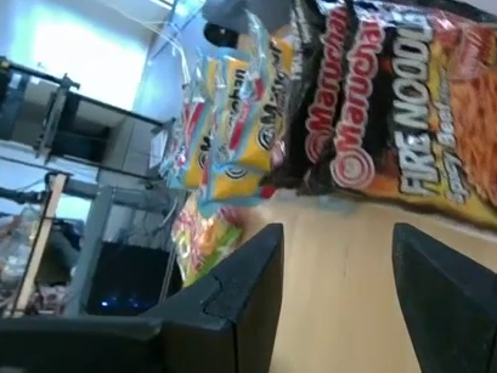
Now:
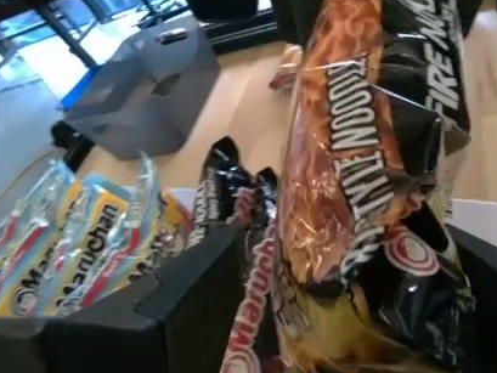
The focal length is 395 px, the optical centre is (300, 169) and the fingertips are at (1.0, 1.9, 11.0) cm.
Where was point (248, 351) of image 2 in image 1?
[359, 150]
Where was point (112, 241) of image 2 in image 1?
[243, 95]
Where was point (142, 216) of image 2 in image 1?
[260, 67]
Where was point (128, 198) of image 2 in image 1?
[248, 58]
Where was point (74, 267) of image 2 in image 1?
[226, 124]
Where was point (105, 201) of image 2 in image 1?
[235, 66]
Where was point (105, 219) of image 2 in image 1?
[238, 81]
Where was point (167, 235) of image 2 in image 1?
[284, 77]
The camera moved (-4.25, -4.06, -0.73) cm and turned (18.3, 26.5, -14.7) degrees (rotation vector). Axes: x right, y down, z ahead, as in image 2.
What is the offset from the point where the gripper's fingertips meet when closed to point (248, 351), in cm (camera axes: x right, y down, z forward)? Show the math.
In image 1: (359, 150)
Lens distortion: small
Corrected for the turn = (359, 150) rotated by (-18.3, -26.5, 14.7) degrees = (156, 274)
Disparity in x = 156 - 248 = -92 px
Pixels from centre = 156 - 300 = -144 px
Depth = (focal length × move right - pixels from centre × move ahead) / disparity = (395 × (-4.25) - (-144) × (-0.73)) / (-92) = (-1678.75 - 105.12) / (-92) = -1783.87 / (-92) = 19.4 cm
Right of the camera = (x - centre x) × depth / focal length = (248 - 300) × 19.4 / 395 = -2.6 cm
Down from the camera = (y - centre y) × depth / focal length = (351 - 169) × 19.4 / 395 = 8.9 cm
Offset = (right, down, depth) - fingertips = (-2.6, 8.9, 19.4) - (1.0, 1.9, 11.0) = (-3.6, 7.0, 8.4) cm
Between the fingers? no
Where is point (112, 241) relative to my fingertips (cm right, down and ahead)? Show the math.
In image 1: (243, 95)
Lens distortion: small
Corrected for the turn = (243, 95) rotated by (-18.3, -26.5, 14.7) degrees = (39, 180)
Disparity in x = 39 - 112 = -73 px
Pixels from centre = 39 - 300 = -261 px
Depth = (focal length × move right - pixels from centre × move ahead) / disparity = (395 × (-4.25) - (-261) × (-0.73)) / (-73) = (-1678.75 - 190.53) / (-73) = -1869.28 / (-73) = 25.6 cm
Right of the camera = (x - centre x) × depth / focal length = (112 - 300) × 25.6 / 395 = -12.2 cm
Down from the camera = (y - centre y) × depth / focal length = (241 - 169) × 25.6 / 395 = 4.7 cm
Offset = (right, down, depth) - fingertips = (-12.2, 4.7, 25.6) - (1.0, 1.9, 11.0) = (-13.2, 2.8, 14.6) cm
Between the fingers? no
